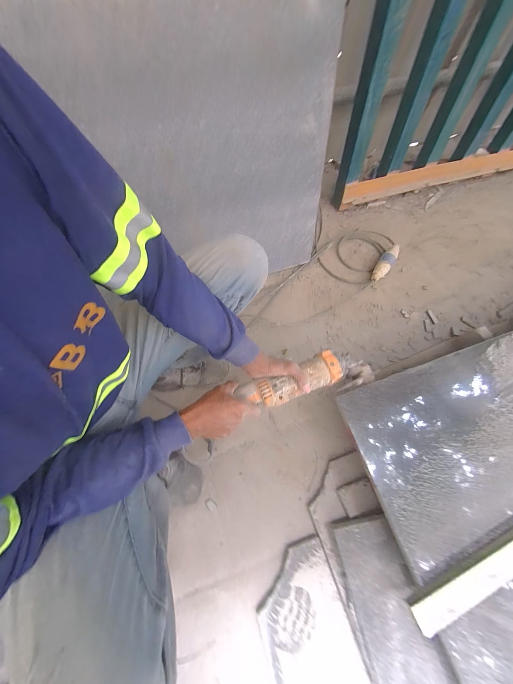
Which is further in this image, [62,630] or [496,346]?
[496,346]

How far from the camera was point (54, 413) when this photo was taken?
0.206 m

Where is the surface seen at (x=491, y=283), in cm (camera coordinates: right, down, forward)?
(90.1, -22.6, 87.0)

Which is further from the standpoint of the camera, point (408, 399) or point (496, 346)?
point (496, 346)

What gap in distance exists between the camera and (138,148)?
480 mm

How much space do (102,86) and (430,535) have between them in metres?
1.014

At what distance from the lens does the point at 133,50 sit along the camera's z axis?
372 millimetres

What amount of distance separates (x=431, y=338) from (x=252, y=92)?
83.9 cm

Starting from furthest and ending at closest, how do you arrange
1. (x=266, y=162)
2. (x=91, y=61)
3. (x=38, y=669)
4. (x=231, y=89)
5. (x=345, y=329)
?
1. (x=345, y=329)
2. (x=266, y=162)
3. (x=231, y=89)
4. (x=91, y=61)
5. (x=38, y=669)

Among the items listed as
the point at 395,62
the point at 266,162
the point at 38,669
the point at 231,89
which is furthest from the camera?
the point at 395,62

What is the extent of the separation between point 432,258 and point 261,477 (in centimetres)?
104.1

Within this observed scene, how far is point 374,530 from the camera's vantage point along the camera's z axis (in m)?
0.491

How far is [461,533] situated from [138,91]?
101.9cm

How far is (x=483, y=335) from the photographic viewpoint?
652 millimetres

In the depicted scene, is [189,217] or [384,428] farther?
[189,217]

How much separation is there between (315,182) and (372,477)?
2.501ft

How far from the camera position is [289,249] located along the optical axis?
0.790 metres

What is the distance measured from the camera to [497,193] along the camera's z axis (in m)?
1.058

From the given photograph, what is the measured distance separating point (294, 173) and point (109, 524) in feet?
2.680

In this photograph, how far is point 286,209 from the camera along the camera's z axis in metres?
0.673

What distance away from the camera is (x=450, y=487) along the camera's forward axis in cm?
46.4

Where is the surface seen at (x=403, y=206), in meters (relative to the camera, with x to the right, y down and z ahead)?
(0.672, -0.616, 1.033)

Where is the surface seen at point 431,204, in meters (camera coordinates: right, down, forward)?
(0.792, -0.623, 1.024)
